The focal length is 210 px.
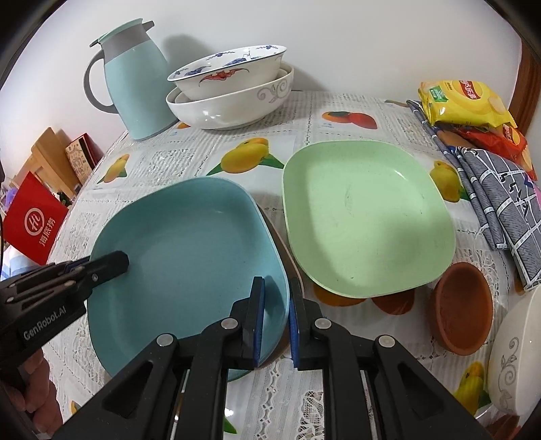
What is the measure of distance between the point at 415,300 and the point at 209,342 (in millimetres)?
151

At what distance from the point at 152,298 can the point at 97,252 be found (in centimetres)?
6.1

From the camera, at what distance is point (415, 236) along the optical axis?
159mm

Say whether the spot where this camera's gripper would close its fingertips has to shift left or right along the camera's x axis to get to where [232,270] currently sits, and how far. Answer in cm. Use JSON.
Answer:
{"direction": "left", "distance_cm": 3.3}

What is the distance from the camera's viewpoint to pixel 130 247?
150 millimetres

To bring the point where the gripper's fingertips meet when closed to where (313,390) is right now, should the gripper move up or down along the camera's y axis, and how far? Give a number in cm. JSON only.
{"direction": "down", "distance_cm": 7.2}

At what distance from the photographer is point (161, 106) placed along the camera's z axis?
284 mm

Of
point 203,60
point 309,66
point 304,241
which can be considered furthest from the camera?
point 309,66

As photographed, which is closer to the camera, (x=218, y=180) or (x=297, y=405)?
(x=297, y=405)

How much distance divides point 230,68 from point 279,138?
0.11 metres

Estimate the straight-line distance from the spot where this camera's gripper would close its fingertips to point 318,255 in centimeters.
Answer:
4.8

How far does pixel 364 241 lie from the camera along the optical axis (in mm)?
163

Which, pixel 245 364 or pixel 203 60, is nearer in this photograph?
pixel 245 364

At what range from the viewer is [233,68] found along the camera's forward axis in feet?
0.59

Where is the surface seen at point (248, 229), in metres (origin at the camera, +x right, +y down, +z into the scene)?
(-0.020, 0.000, 0.154)

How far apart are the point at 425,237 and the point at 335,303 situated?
0.11 meters

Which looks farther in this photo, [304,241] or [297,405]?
[304,241]

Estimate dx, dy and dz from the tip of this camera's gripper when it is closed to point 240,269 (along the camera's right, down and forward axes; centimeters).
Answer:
(-2.6, -0.8, 1.9)

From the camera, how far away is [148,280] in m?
0.15

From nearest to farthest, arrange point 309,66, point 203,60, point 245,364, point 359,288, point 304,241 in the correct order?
1. point 245,364
2. point 359,288
3. point 304,241
4. point 203,60
5. point 309,66

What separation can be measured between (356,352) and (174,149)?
319mm

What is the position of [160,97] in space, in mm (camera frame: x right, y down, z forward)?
(-203, -235, 272)

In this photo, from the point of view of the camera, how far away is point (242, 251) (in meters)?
0.15

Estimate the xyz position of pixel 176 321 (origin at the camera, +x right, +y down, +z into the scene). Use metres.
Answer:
(-0.076, 0.070, 0.137)

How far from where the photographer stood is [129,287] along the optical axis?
0.459 ft

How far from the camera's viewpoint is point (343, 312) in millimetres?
136

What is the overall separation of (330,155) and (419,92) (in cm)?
28.4
